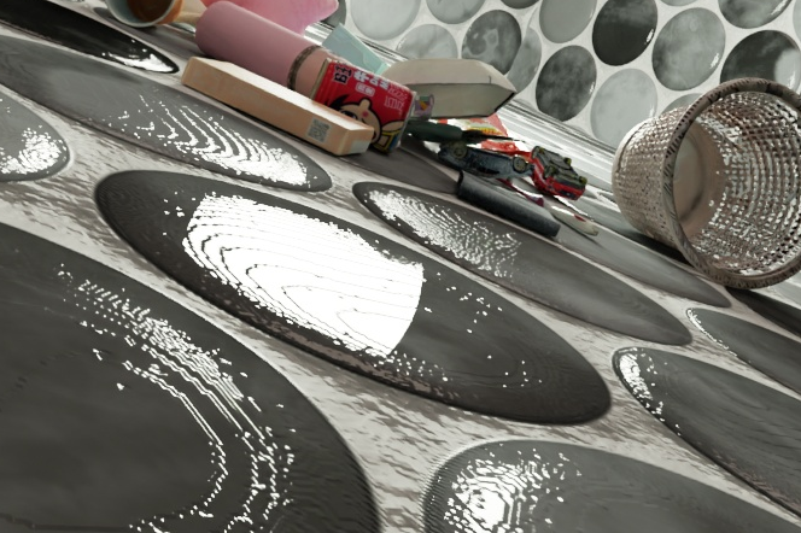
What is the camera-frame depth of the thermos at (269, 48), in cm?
119.8
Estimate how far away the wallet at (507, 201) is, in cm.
102.7
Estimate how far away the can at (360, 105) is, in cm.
106.1
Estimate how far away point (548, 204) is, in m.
1.16
